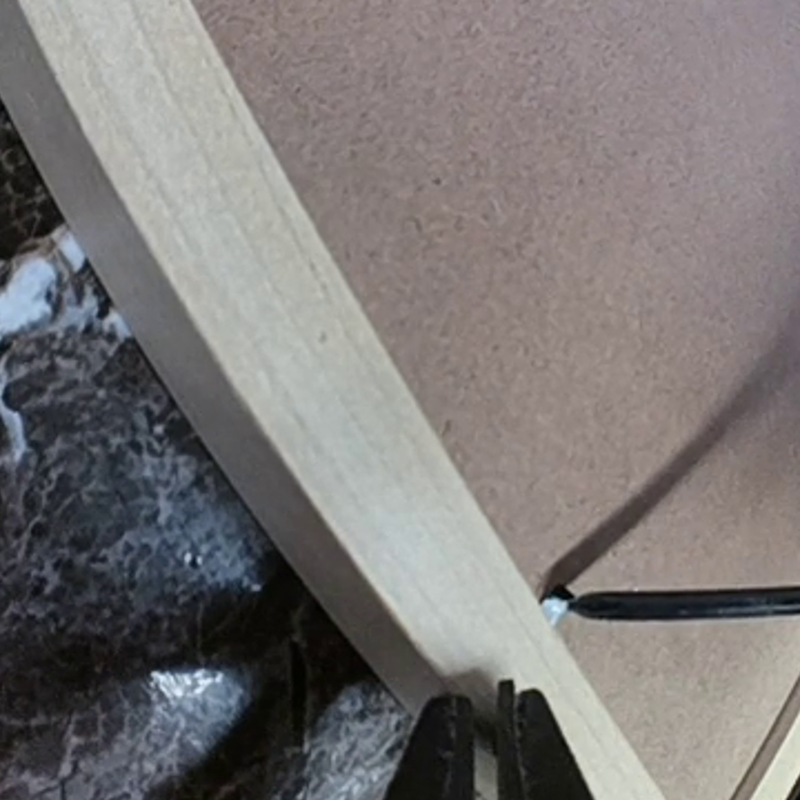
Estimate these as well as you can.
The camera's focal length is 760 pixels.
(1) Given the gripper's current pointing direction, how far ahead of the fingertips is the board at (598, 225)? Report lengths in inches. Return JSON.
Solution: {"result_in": 2.4}
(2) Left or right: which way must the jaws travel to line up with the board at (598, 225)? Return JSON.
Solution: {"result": "right"}
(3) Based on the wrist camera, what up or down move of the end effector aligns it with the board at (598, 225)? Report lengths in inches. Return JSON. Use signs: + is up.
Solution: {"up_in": 1.9}
